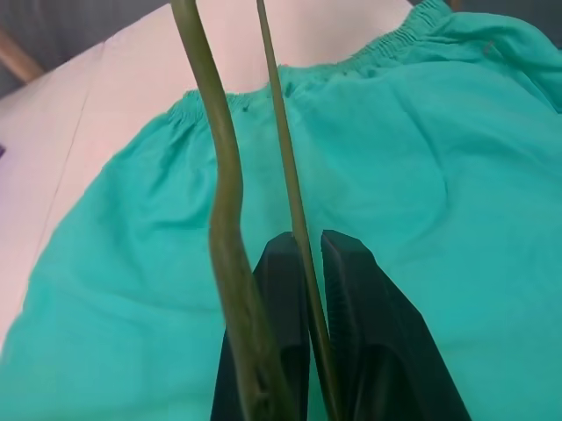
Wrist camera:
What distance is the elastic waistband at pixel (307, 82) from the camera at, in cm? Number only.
24.2

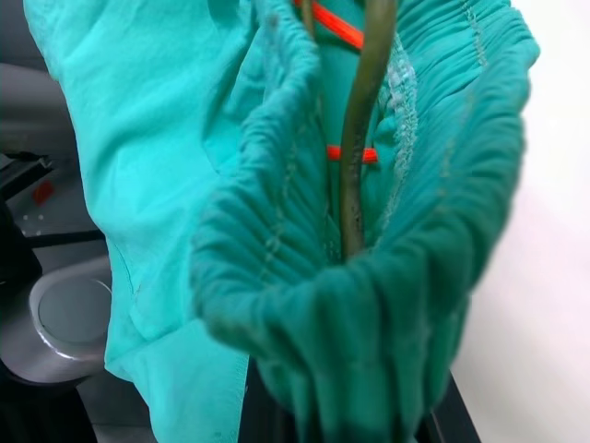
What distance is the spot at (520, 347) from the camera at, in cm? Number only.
19.1

